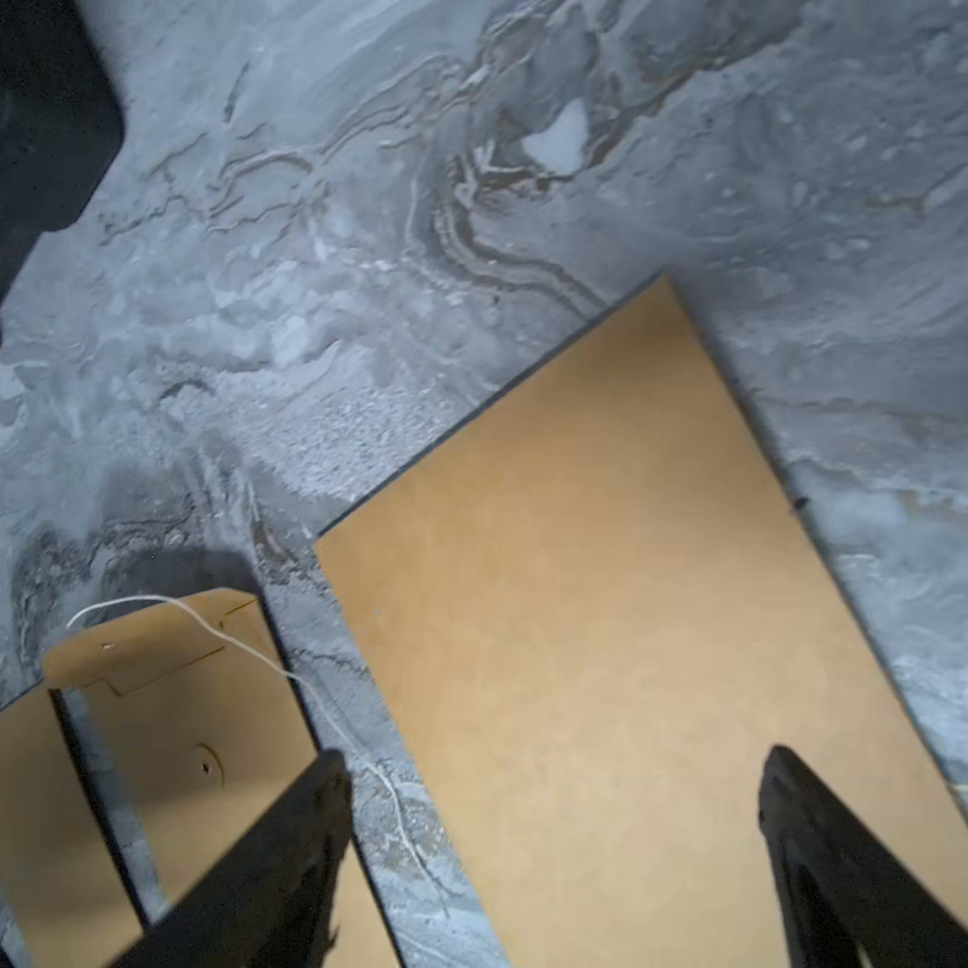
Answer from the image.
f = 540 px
Could you work out how far sideways the hand has to go to line up with the brown paper file bag located at x=601, y=619? Answer in inches.
right by 0.5 inches
How far is it, along the gripper's heading, from the fingertips to the brown paper file bag located at x=601, y=619? Answer in inches.
approximately 3.1 inches
